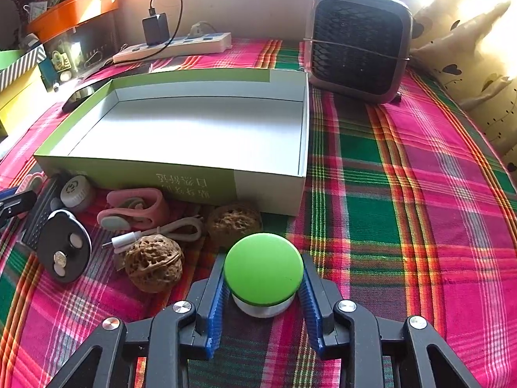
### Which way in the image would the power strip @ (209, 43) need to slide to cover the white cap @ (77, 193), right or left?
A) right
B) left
B

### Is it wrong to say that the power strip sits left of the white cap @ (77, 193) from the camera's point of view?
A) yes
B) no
A

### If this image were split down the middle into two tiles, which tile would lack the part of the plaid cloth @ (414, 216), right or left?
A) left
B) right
A

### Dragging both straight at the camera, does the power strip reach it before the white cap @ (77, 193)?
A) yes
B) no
B

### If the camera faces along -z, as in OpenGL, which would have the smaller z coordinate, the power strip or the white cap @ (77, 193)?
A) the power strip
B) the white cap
A

